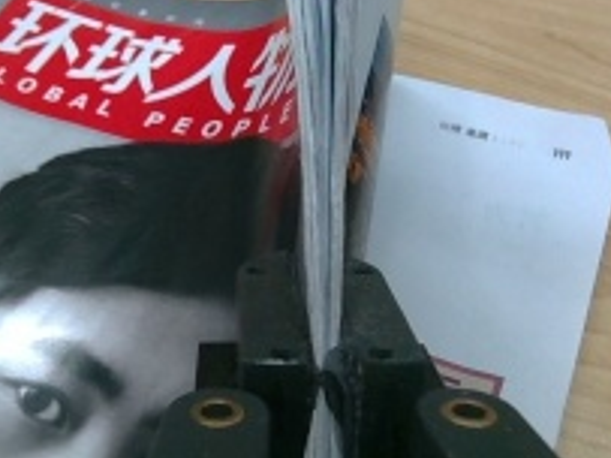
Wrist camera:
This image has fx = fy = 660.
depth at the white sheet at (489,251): 174 mm
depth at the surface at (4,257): 159 mm
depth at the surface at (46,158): 179 mm
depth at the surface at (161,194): 173 mm
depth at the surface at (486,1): 236 mm
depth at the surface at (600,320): 163 mm
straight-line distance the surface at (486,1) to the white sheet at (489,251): 106 mm
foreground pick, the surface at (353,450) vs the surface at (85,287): the surface at (353,450)
